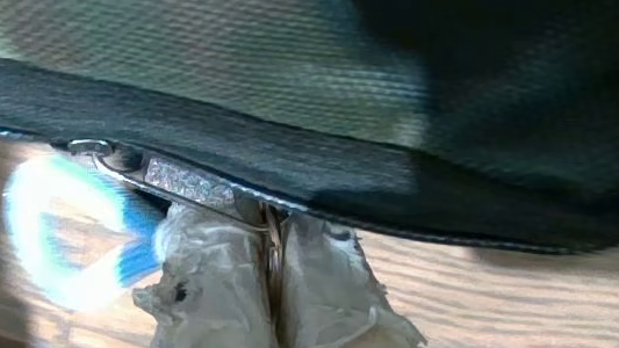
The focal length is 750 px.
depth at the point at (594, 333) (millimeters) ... 335
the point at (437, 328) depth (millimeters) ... 339
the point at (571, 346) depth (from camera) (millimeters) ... 340
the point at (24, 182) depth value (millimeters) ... 310
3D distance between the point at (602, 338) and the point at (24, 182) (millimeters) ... 257
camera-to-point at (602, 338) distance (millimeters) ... 336
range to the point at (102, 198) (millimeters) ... 317
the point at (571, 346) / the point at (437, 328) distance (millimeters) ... 58
